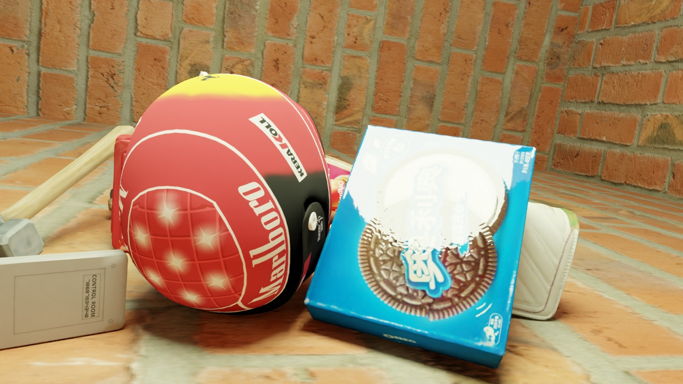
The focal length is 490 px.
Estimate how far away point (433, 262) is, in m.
0.50
